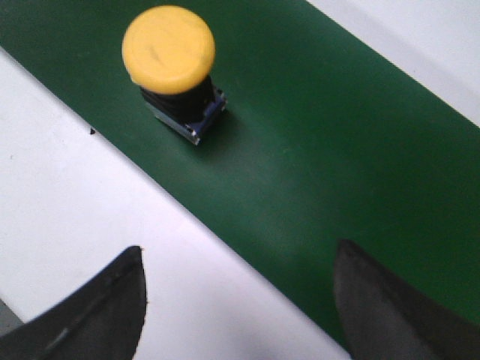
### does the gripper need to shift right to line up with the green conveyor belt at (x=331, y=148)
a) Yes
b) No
a

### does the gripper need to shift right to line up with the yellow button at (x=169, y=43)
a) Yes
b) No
b

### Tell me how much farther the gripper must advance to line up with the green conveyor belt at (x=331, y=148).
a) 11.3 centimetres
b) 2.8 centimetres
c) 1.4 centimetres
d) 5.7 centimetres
a

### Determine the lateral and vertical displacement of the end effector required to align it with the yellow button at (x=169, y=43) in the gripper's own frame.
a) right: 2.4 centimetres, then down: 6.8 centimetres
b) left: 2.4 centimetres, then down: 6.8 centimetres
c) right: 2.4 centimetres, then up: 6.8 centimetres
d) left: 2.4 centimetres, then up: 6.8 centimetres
d

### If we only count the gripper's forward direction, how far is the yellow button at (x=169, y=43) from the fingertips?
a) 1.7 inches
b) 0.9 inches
b

